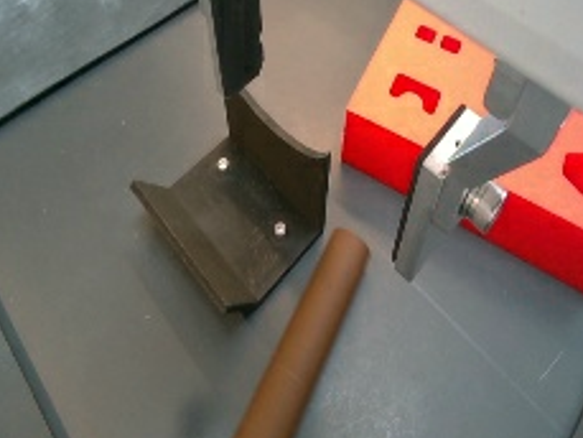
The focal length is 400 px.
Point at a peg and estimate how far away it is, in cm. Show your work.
Location: (304, 355)
Endpoints: (279, 345), (323, 364)
Size in pixels = √((323 − 279)² + (364 − 345)²) = 48 px
Physical size ≈ 3.3 cm
Depth = focal length × physical size ÷ size in pixels = 400 × 3.3 ÷ 48 = 27.5 cm
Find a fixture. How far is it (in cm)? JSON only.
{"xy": [238, 210], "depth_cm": 34.4}
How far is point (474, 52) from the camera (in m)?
0.374
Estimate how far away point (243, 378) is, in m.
0.289
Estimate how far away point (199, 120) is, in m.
0.400
